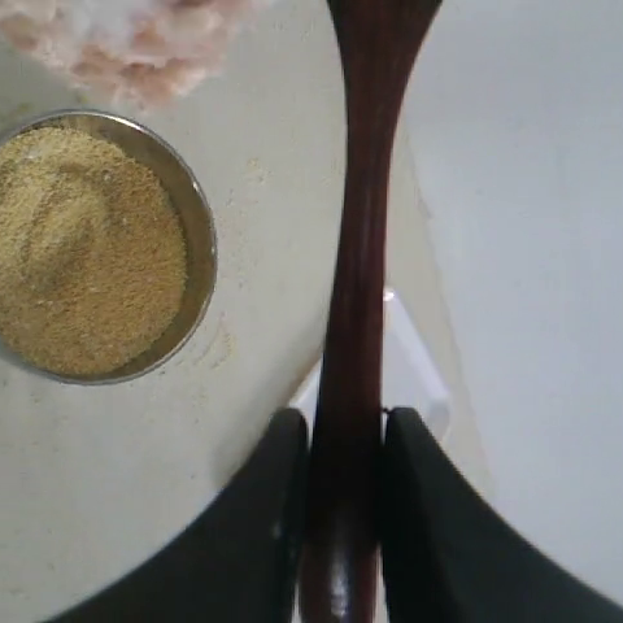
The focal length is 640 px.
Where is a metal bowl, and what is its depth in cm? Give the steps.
Location: (139, 143)
Endpoints: (79, 110), (79, 383)
Apparent size = 383 − 110 = 273 px
Real size ≈ 13.3 cm
Depth = focal length × real size / apparent size = 640 × 13.3 / 273 = 31.2 cm
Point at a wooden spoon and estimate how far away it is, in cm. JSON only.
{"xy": [382, 33], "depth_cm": 11.7}
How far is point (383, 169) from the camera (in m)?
0.117
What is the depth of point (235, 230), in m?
0.473
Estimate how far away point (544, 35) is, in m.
0.525
